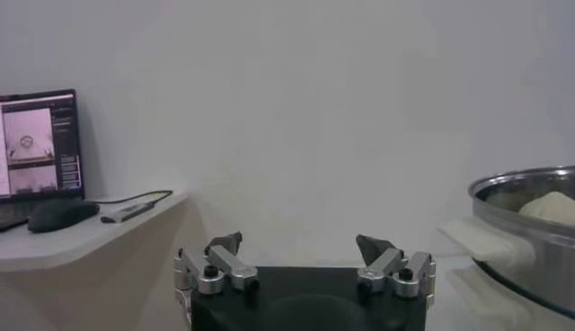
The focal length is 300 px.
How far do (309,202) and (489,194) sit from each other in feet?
1.156

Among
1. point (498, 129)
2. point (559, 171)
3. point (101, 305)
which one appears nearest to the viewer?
point (559, 171)

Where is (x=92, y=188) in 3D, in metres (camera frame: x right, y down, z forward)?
(-0.472, 0.052, 0.701)

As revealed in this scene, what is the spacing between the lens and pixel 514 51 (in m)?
0.588

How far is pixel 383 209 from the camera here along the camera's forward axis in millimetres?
645

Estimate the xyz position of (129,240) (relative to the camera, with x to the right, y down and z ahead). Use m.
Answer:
(-0.387, 0.179, 0.713)

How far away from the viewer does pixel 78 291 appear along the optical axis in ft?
2.449

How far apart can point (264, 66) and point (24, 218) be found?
1.752 ft

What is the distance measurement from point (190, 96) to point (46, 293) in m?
0.641

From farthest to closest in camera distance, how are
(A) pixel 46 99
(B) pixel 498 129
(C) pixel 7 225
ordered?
(A) pixel 46 99 → (B) pixel 498 129 → (C) pixel 7 225

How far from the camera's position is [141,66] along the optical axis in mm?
657

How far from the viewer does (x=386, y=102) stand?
620 mm

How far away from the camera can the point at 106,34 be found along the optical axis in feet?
2.153

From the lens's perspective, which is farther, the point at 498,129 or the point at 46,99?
the point at 46,99

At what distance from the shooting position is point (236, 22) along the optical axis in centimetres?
62.9

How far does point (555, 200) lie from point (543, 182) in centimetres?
3.6

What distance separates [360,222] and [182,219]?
41.0 cm

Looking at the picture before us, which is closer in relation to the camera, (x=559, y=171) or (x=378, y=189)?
(x=559, y=171)

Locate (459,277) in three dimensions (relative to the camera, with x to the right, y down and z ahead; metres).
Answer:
(0.194, 0.126, 0.334)

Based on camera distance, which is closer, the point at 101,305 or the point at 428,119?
the point at 428,119

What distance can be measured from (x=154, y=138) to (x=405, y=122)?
556mm

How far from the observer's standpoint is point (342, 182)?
0.647m

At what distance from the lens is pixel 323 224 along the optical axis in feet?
2.168
